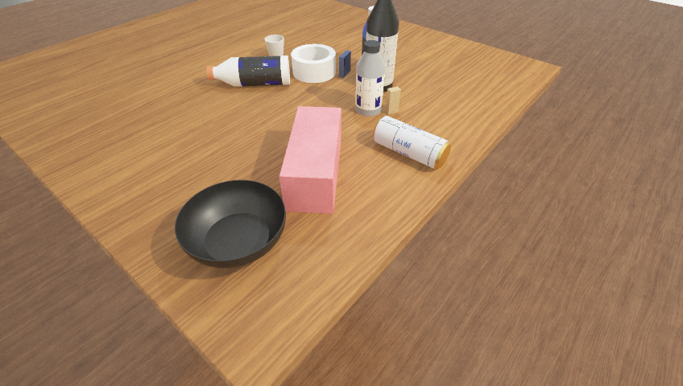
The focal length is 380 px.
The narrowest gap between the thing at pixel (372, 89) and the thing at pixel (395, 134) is 68 mm.
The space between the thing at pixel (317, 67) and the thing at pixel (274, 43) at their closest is 50 mm.
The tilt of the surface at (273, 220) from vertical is 50 deg.
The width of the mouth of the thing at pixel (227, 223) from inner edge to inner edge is 147 mm.
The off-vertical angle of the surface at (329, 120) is 90 deg.
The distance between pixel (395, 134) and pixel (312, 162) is 182 mm.
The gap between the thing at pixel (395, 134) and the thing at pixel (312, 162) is 60 mm.
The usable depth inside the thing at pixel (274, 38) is 49 mm.
